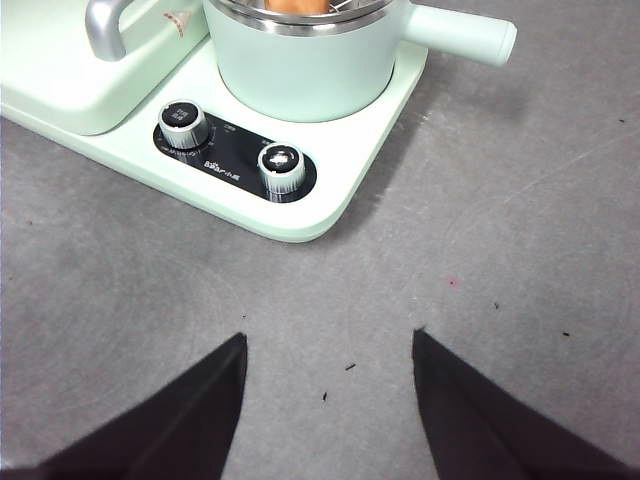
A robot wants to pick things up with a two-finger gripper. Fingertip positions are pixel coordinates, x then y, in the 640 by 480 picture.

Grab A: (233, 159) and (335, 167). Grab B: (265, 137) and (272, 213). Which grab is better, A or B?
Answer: A

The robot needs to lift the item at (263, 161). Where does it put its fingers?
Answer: [[246, 174], [318, 170]]

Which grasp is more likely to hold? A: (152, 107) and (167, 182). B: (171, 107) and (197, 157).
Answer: B

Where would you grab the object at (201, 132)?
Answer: [[176, 96], [197, 168]]

